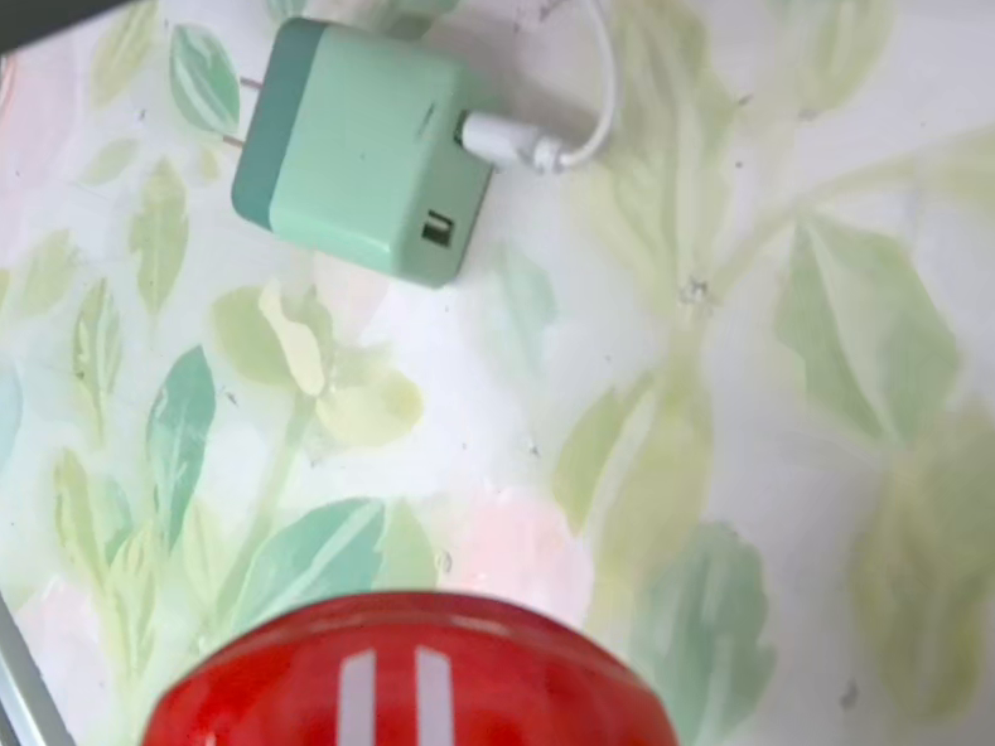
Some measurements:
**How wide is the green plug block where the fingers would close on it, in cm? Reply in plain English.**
Roughly 5.1cm.

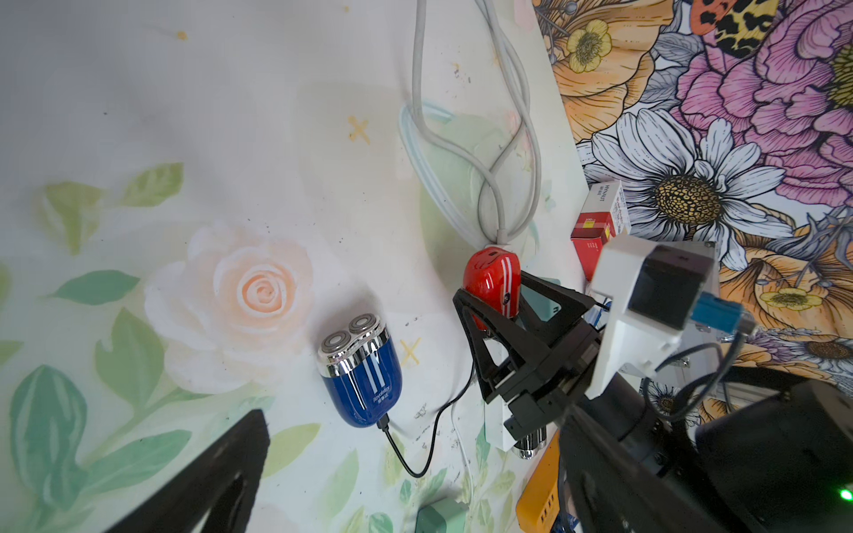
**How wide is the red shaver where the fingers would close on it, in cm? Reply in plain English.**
Roughly 4.9cm.

